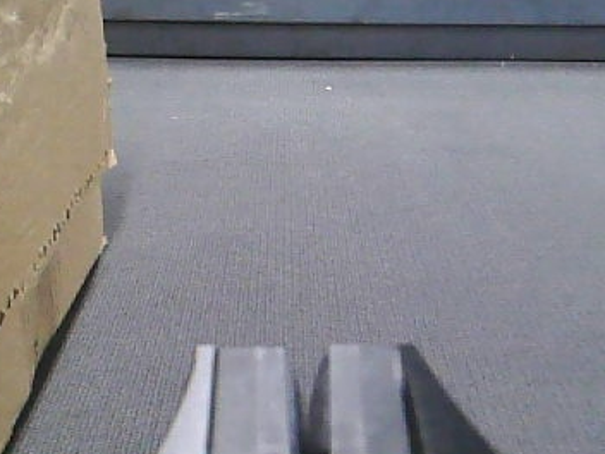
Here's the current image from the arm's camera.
How far does the low ledge seen at (478,14) lie from the point of view of this shot? Tell me briefly.
=> It's roughly 38.6 inches from the lens.
In this photo, does the spot at (325,308) lie less than 9 inches from the point the shot was taken from?
=> Nope
Which one is closer to the lens, the spot at (88,52) or the spot at (391,140), in this image? Tell me briefly.
=> The spot at (88,52) sits closer.
